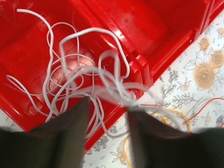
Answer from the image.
Compare the depth of point (222, 68) and the red plastic compartmented tray located at (152, 27); which is closer to the camera? Answer in a sentence.
The nearer to the camera, of point (222, 68) and the red plastic compartmented tray located at (152, 27), is the red plastic compartmented tray located at (152, 27).
Next: point (189, 84) or point (168, 3), which is closer to the camera? Answer in a sentence.
In the comparison between point (189, 84) and point (168, 3), the closer to the camera is point (168, 3).
Determine whether point (66, 6) is positioned farther from the camera than point (149, 161). (Y/N)
Y
Say the depth of point (60, 5). Answer in a sentence.
The estimated depth of point (60, 5) from the camera is 16.7 centimetres.
Find the distance between point (222, 68) and the red plastic compartmented tray located at (152, 27). Answer in a sentence.
Between point (222, 68) and the red plastic compartmented tray located at (152, 27), the distance is 15.4 centimetres.
